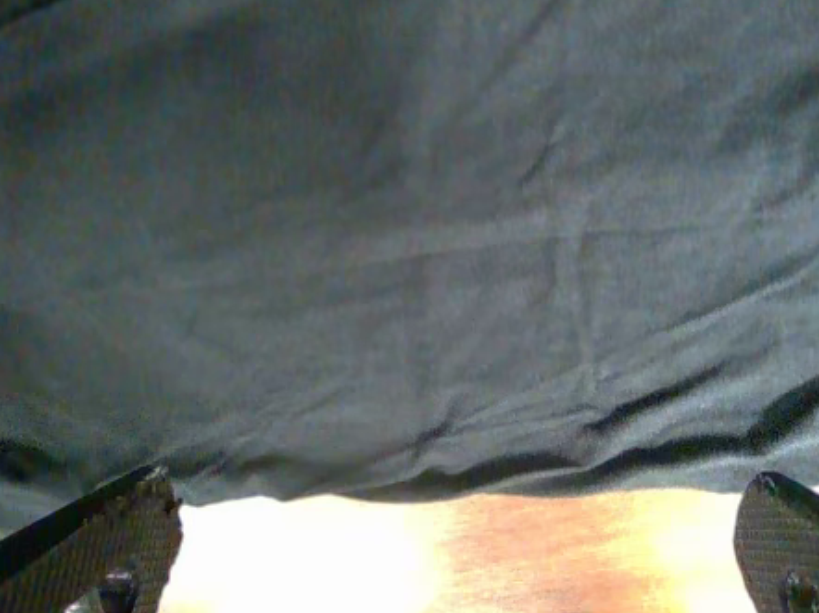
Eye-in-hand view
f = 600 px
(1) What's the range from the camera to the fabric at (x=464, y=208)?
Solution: About 9.5 in
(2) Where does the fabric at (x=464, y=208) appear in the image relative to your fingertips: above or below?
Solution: Above
